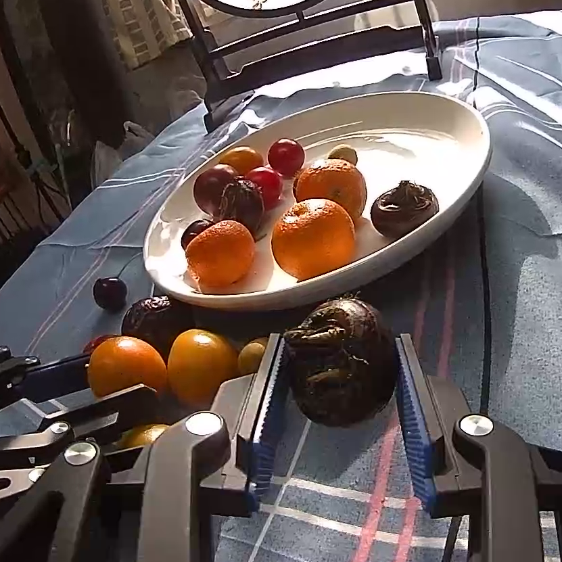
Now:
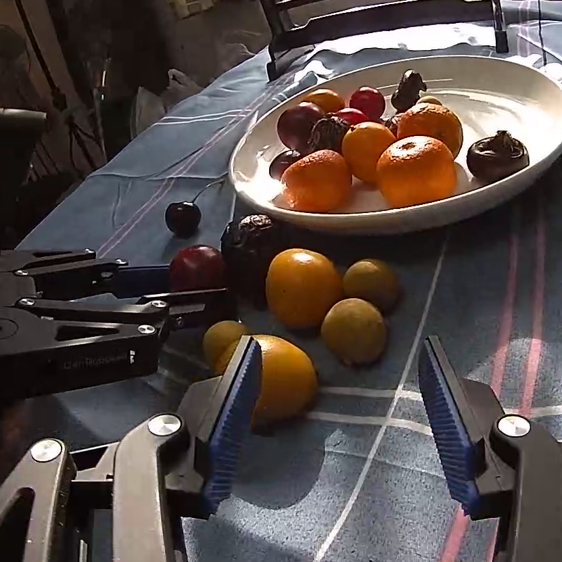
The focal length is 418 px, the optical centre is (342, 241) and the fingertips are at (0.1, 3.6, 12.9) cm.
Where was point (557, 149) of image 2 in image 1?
[467, 192]
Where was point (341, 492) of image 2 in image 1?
out of view
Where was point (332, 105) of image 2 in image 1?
[248, 164]
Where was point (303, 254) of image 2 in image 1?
[201, 335]
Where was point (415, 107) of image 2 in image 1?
[315, 165]
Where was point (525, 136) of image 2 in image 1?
[437, 181]
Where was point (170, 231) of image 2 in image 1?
[99, 308]
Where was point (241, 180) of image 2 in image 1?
[154, 255]
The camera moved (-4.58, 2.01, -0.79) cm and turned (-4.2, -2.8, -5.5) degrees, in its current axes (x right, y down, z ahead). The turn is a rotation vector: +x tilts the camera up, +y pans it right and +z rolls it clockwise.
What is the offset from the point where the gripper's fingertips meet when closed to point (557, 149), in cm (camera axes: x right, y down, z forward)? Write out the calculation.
In image 1: (467, 192)
Lens distortion: too large to triangulate
Estimated depth ~ 20.1 cm
Right of the camera ~ 11.7 cm
Down from the camera ~ -5.0 cm
Offset = (right, down, depth) - fingertips = (11.7, -5.0, 20.1) - (0.1, 3.6, 12.9) = (11.6, -8.6, 7.2) cm
Between the fingers? no
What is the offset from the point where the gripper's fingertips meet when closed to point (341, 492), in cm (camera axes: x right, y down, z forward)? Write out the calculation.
In image 1: out of view, so can't triangulate
Estimated depth ~ 13.0 cm
Right of the camera ~ 0.0 cm
Down from the camera ~ 9.0 cm
Offset = (right, down, depth) - fingertips = (0.0, 9.0, 13.0) - (0.1, 3.6, 12.9) = (-0.1, 5.4, 0.1) cm
Between the fingers? no
